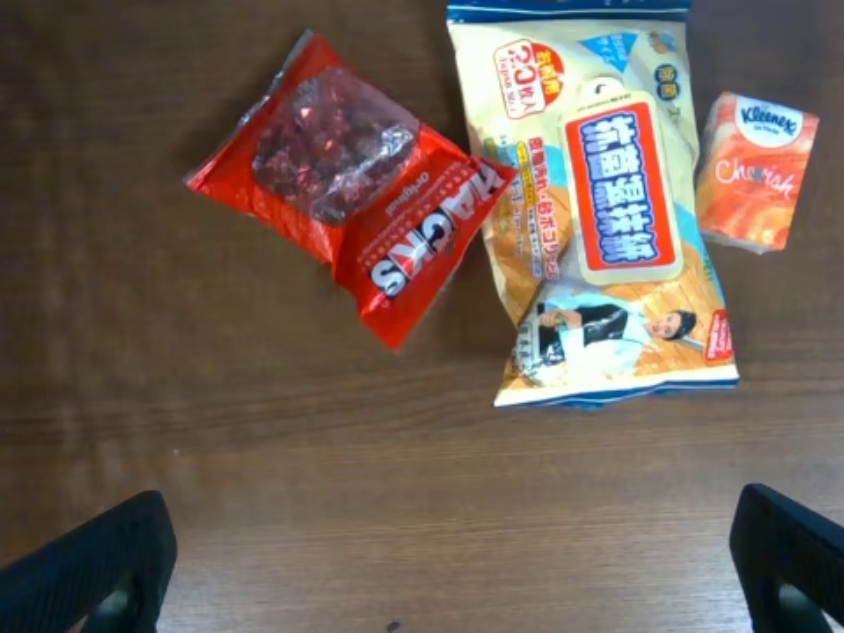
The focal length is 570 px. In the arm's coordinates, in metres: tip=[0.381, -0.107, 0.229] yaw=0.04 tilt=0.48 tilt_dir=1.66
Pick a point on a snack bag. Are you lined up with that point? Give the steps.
Snack bag: at (574, 69)
Spot straight below the gripper: (463, 385)
Gap right in the image ≈ 0.056 m
Gap up in the image ≈ 0.169 m
Image right, in the arm's axes = (cos(yaw), sin(yaw)) = (cos(0.04), sin(0.04)) = (0.999, 0.040)
Image up, in the arm's axes = (-sin(yaw), cos(yaw)) = (-0.040, 0.999)
Move = gap right · image right + gap up · image up = 0.056 · (0.999, 0.040) + 0.169 · (-0.040, 0.999) = (0.049, 0.171) m
Goal = tip + move = (0.381, -0.107) + (0.049, 0.171) = (0.430, 0.064) m
Length of the move = √(0.049² + 0.171²) = 0.178 m
Lined up (within 0.02 m)? 0.178 ≥ 0.02, so no
